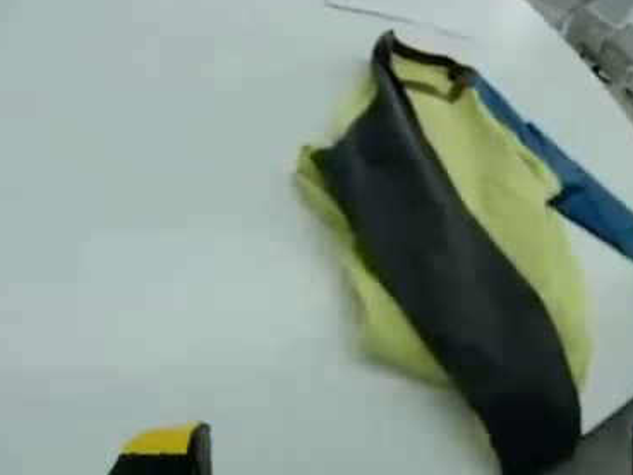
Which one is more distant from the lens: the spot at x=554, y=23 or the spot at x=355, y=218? The spot at x=554, y=23.
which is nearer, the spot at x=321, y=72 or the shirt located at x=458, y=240 The shirt located at x=458, y=240.
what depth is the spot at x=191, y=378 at 18.6cm.
